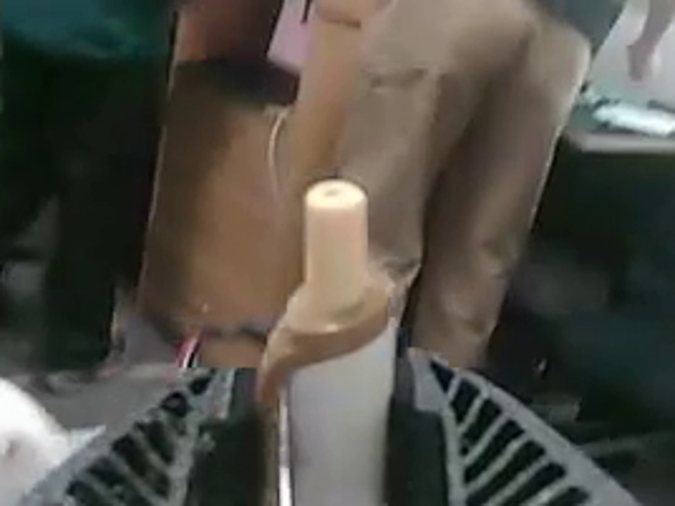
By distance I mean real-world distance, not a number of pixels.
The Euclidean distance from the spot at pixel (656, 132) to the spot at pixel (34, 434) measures 1.8 meters.
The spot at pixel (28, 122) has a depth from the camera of 1.8 meters.
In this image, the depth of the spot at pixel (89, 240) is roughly 1.8 meters.
